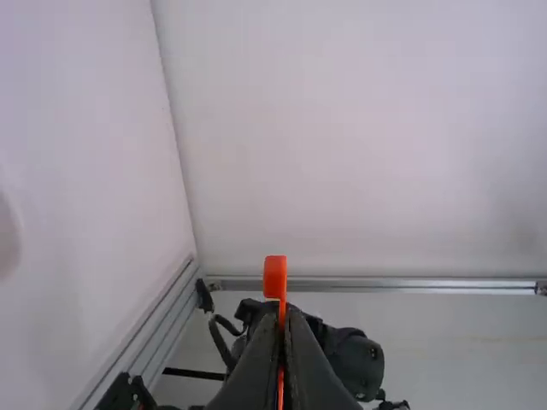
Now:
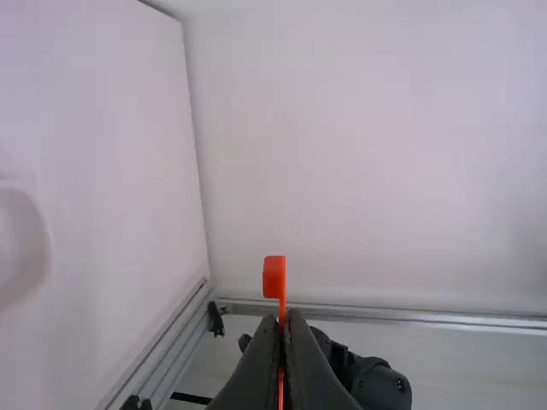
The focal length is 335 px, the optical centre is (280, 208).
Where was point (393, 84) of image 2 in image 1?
[372, 50]
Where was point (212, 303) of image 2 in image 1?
[200, 281]
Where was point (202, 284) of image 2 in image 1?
[189, 263]
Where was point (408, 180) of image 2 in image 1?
[390, 148]
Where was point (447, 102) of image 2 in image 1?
[427, 66]
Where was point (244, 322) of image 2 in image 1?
[234, 297]
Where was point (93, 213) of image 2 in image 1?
[66, 196]
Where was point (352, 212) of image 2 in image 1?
[335, 183]
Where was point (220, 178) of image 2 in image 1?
[200, 155]
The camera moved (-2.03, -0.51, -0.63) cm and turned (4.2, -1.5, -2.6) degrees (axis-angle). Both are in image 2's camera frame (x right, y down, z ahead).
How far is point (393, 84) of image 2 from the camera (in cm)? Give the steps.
In image 1: (372, 50)
Lens distortion: small
Without the rotation = (372, 50) rotated by (-4.2, 1.5, 2.6) degrees = (385, 82)
Shift in x = 385 - 393 = -8 px, too small to triangulate
Estimated depth ≈ 78.7 cm
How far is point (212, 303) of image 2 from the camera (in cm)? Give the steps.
In image 1: (200, 281)
Lens distortion: small
Without the rotation = (200, 281) rotated by (-4.2, 1.5, 2.6) degrees = (204, 303)
Shift in x = 204 - 212 = -8 px, too small to triangulate
Estimated depth ≈ 92.0 cm
